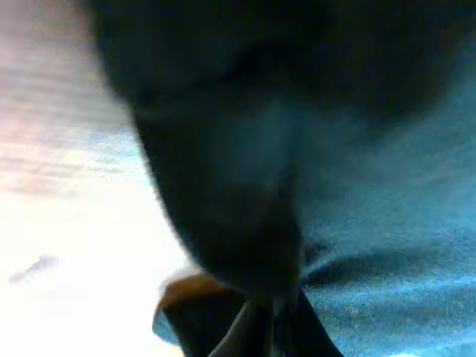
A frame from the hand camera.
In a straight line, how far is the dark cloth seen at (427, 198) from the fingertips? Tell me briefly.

The distance from the fingertips to the dark cloth seen at (427, 198) is 2 in.

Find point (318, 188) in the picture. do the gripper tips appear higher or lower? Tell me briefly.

In the picture, the gripper tips appear lower than point (318, 188).

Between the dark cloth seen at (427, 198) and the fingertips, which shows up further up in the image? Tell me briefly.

The dark cloth seen at (427, 198) is further up in the image.

